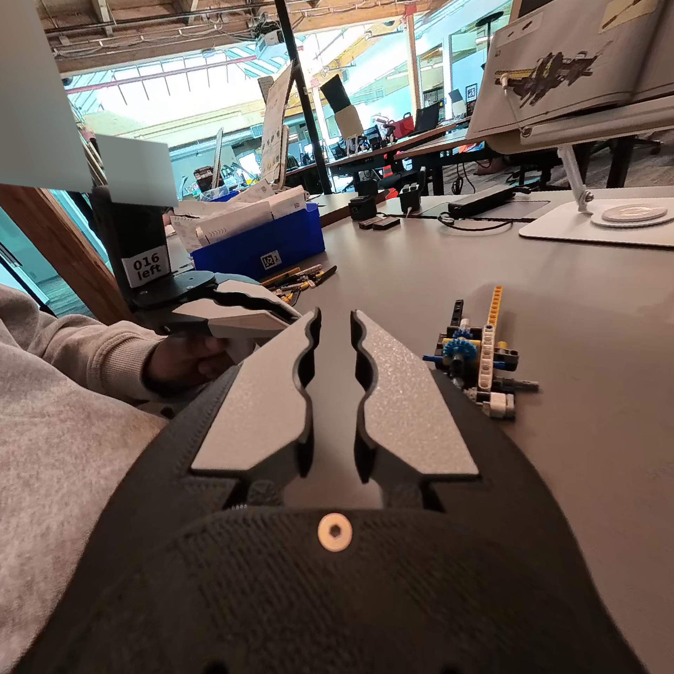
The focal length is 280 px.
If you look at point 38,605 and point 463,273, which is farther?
point 463,273

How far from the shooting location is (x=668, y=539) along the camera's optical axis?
132 millimetres

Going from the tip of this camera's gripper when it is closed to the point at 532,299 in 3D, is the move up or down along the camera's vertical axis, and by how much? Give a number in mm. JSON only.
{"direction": "up", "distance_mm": 27}

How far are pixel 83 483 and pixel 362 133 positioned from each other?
309.2 centimetres

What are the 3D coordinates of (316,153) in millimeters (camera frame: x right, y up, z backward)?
(-116, 1049, -1621)

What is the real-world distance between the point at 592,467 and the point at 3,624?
0.28 m

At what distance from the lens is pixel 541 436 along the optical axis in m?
0.19

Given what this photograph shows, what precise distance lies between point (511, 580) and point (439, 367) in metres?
0.22

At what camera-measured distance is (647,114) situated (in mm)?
272

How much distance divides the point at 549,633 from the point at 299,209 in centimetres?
64.5

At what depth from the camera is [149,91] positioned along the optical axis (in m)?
4.99

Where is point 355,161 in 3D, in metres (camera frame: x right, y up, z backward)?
(0.180, 1.751, -2.818)

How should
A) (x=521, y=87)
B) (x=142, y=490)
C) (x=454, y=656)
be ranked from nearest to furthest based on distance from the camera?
(x=454, y=656)
(x=142, y=490)
(x=521, y=87)

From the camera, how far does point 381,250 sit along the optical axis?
0.57 m

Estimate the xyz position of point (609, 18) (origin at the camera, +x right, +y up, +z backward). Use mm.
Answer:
(272, 317, -282)

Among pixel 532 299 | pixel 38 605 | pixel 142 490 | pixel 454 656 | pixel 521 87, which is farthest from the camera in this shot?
pixel 521 87

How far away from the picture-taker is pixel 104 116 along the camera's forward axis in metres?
4.87

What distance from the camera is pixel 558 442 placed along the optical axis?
0.593 ft

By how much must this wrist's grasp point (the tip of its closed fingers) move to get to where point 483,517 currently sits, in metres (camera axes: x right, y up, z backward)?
(0.029, -0.050, 0.097)

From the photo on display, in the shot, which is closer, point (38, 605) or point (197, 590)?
point (197, 590)

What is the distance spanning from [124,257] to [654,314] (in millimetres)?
451

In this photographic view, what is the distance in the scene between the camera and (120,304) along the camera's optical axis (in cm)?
166.0

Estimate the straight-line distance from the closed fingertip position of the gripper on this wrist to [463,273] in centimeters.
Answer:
31.1

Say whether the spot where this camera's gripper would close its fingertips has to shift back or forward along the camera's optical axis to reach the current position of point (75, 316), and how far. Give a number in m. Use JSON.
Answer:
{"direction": "forward", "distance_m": 0.213}

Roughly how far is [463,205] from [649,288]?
0.40 metres

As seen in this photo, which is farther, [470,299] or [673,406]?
[470,299]

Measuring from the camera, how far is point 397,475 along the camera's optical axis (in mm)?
68
